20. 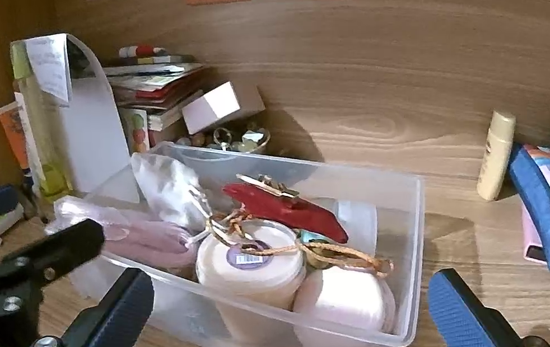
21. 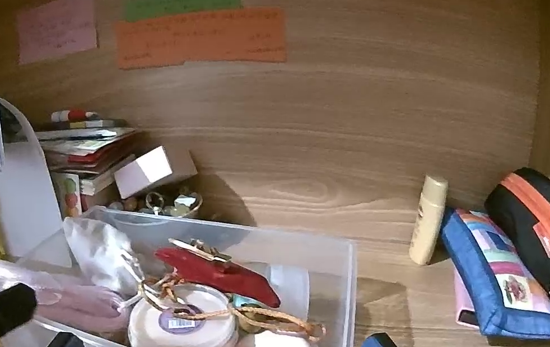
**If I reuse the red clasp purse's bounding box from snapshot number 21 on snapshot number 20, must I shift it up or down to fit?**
up

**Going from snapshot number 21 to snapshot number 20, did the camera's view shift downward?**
yes

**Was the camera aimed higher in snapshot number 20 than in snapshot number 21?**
no

